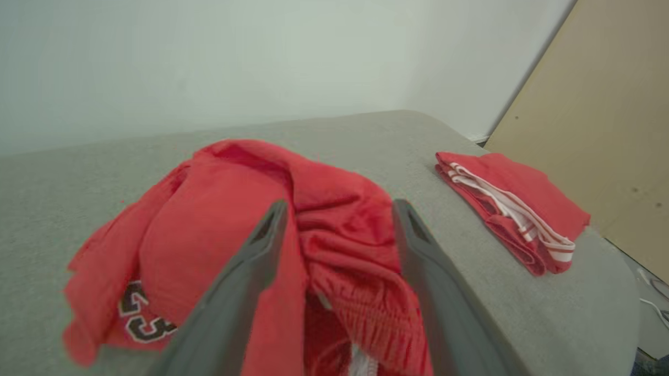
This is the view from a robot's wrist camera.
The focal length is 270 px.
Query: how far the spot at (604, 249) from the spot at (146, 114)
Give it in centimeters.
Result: 71.4 centimeters
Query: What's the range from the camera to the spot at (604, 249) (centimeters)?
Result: 35.9 centimeters
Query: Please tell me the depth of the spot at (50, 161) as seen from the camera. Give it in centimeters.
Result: 24.4 centimeters
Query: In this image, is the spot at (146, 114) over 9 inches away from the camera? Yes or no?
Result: Yes
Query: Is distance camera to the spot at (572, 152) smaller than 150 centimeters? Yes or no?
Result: Yes
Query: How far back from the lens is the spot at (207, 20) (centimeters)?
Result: 38.7 centimeters
